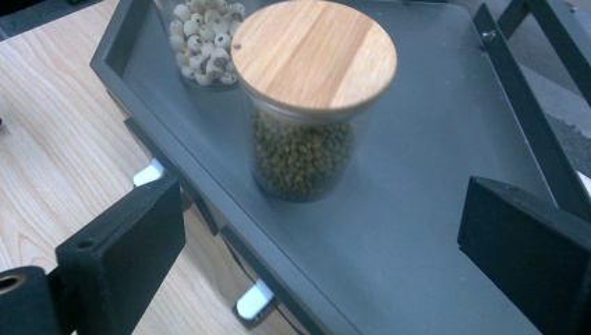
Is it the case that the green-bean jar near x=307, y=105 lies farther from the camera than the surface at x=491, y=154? No
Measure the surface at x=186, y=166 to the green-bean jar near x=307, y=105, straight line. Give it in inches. About 3.3 inches.
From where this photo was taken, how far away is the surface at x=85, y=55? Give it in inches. 15.5 inches from the camera.
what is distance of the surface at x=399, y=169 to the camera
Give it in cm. 19.5 centimeters or so.
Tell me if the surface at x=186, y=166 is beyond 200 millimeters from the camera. No
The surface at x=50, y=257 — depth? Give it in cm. About 26.4 centimeters.
